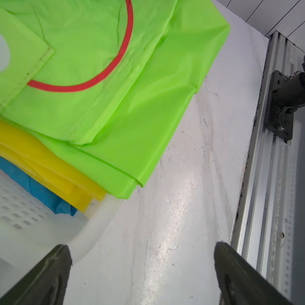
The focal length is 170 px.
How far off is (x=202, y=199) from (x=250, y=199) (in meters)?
0.102

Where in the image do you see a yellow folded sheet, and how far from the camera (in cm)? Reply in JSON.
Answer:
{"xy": [16, 148], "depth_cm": 14.3}

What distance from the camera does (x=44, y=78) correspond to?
0.141 meters

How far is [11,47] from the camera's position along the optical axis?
0.440ft

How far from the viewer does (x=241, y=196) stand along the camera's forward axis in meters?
0.324

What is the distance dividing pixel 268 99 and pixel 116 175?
0.447 metres

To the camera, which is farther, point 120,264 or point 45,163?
point 120,264

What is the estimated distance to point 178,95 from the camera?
186mm

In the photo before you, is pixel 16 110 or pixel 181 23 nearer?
pixel 16 110

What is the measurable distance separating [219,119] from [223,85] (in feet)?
0.304

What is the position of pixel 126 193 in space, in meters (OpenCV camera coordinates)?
(-0.022, 0.033, 0.143)

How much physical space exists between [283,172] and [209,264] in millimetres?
253

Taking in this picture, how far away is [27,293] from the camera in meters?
0.058

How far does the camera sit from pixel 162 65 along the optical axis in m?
0.186

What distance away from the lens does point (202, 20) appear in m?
0.198

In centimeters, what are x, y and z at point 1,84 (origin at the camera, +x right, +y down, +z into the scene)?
(-12.5, -5.3, 12.8)

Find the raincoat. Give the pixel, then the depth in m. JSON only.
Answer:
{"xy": [96, 79], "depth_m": 0.157}

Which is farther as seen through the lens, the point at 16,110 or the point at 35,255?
the point at 16,110

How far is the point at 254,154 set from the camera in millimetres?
372
